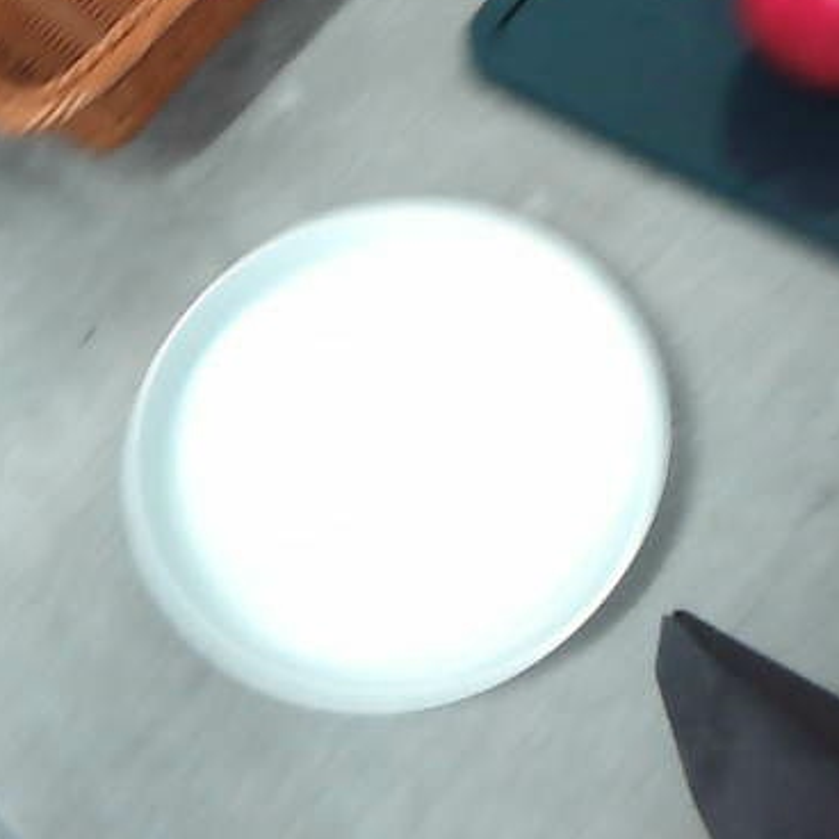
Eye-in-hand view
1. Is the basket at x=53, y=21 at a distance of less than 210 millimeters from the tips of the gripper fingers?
no
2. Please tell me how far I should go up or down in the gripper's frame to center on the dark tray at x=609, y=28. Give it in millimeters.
The gripper should go 62 millimeters up.
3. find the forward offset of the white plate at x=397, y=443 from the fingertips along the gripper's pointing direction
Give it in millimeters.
I'd say 229 millimeters.
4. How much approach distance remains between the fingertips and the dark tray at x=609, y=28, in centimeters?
Something like 33.0 centimeters.
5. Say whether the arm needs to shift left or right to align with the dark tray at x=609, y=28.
Right, I think.
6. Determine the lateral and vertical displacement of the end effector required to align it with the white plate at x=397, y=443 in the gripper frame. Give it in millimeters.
It's 35 millimeters right and 73 millimeters down.
